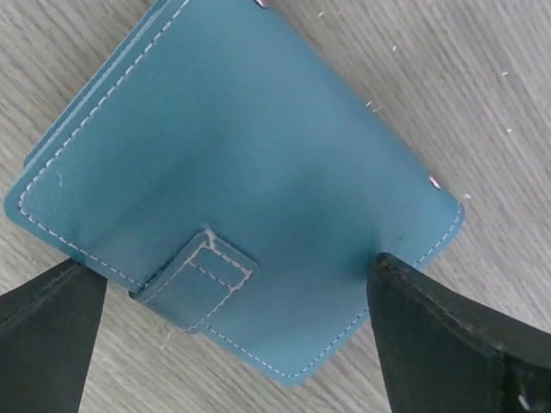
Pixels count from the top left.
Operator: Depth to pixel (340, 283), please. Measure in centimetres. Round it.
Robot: Maybe 14 centimeters.
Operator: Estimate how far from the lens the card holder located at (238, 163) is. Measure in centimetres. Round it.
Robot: 13 centimeters, roughly.
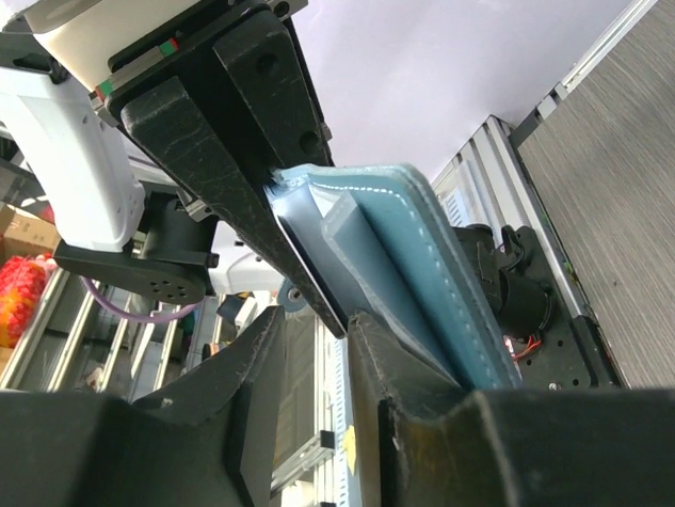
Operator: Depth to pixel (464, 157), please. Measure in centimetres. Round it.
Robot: Maybe 69 centimeters.
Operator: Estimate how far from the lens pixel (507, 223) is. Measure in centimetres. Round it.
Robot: 57 centimeters, roughly.
